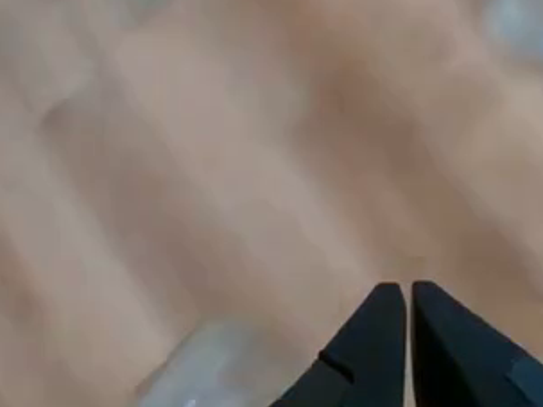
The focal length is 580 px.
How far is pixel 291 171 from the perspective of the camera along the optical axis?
0.30 m

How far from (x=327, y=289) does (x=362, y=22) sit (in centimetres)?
14.0

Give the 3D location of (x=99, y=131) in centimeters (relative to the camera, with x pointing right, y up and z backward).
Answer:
(-8.8, 3.7, -31.8)

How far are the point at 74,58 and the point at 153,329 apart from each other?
0.15m

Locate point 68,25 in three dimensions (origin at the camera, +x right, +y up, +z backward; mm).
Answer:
(-107, 96, -329)

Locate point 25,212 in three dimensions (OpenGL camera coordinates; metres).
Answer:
(-0.125, -0.005, -0.318)

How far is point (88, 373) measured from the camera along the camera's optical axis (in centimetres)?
30.1

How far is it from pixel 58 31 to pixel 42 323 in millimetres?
155

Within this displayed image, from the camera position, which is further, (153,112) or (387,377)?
(153,112)

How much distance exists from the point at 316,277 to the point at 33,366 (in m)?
0.15

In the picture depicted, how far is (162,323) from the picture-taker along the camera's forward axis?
0.979 ft

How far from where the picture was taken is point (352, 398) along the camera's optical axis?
0.204 feet

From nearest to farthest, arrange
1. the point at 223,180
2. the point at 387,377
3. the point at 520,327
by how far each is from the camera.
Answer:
1. the point at 387,377
2. the point at 520,327
3. the point at 223,180

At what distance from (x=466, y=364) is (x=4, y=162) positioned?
305mm

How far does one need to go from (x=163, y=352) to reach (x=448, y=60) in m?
0.21

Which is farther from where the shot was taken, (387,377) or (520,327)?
(520,327)

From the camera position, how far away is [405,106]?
29.3cm

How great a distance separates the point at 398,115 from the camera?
0.29 meters

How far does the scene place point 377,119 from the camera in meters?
0.29

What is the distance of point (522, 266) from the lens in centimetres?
27.2

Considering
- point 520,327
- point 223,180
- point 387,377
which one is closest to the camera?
point 387,377

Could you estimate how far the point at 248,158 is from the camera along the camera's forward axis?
0.993 ft

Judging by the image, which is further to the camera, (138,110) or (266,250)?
(138,110)
